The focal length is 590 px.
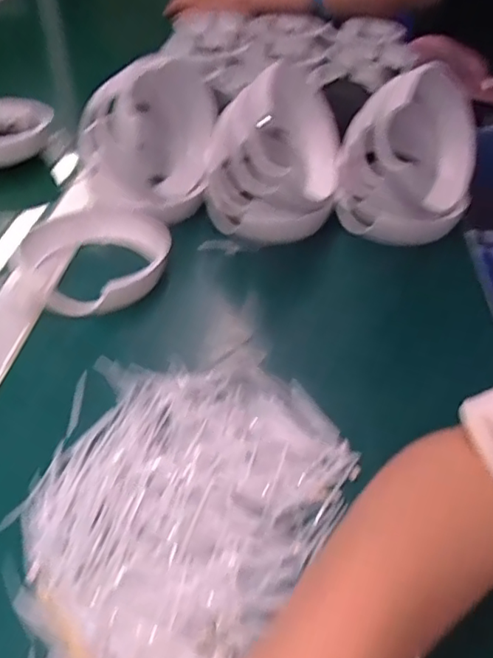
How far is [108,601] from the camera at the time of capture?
0.892 feet

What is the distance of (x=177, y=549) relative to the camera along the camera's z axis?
29.4cm

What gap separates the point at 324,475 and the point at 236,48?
70.0 centimetres

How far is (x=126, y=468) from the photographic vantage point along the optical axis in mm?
333

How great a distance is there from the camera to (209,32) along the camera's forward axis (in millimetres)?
934

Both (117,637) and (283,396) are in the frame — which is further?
(283,396)

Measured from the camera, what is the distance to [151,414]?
0.37m

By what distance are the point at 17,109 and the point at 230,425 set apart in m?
0.49

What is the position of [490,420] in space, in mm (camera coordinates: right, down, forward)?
(104, 39, 252)

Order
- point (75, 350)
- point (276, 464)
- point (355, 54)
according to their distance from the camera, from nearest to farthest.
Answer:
point (276, 464), point (75, 350), point (355, 54)

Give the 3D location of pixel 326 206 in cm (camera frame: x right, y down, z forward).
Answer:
(6.9, -10.6, 51.2)

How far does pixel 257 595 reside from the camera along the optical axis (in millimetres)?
278

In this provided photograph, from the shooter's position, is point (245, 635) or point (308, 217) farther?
point (308, 217)

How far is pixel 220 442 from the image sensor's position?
0.35m

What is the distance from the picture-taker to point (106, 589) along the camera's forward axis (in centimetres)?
27.7

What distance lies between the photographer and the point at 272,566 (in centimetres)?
29.0

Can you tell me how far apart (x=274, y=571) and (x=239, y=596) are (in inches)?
0.86

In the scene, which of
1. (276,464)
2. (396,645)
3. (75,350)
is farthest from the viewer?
(75,350)

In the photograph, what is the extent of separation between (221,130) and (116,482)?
1.012 feet

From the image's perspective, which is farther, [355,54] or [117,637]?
[355,54]

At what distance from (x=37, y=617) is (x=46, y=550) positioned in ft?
0.10

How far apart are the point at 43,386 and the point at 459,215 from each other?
375mm

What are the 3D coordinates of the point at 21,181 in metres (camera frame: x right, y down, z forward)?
(-0.257, -0.169, 0.674)
